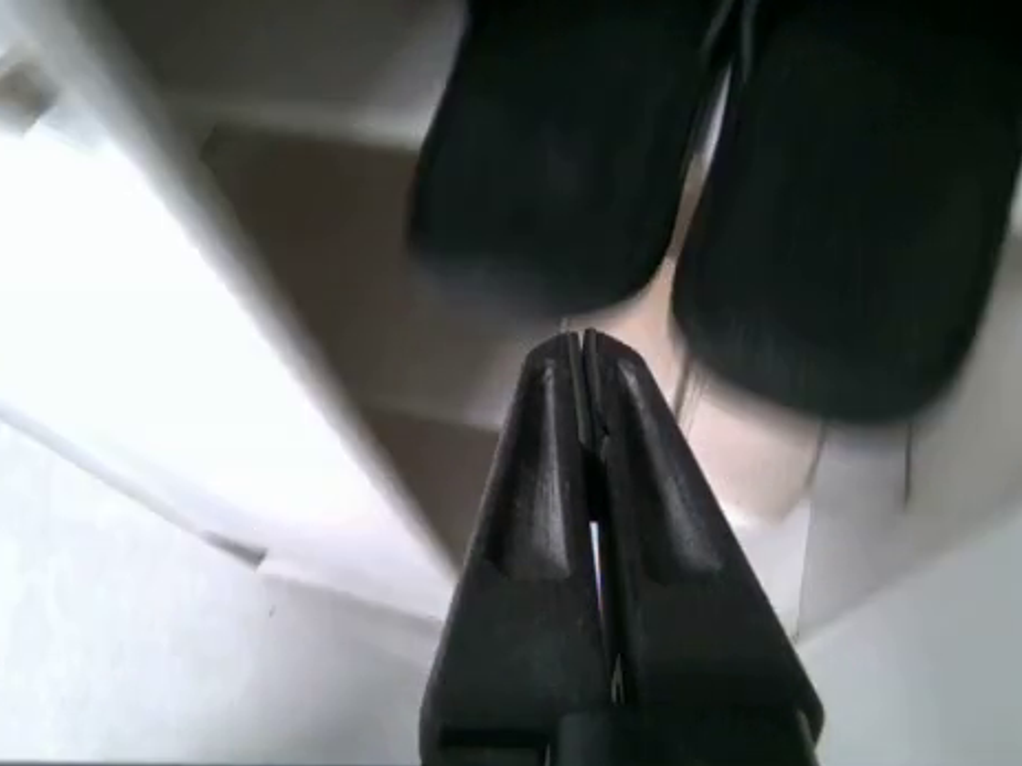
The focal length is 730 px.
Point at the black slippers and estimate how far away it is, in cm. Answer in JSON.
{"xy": [866, 199], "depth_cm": 20.0}
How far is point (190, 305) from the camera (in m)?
0.27
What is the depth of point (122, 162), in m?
0.20
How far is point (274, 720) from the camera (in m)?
0.78
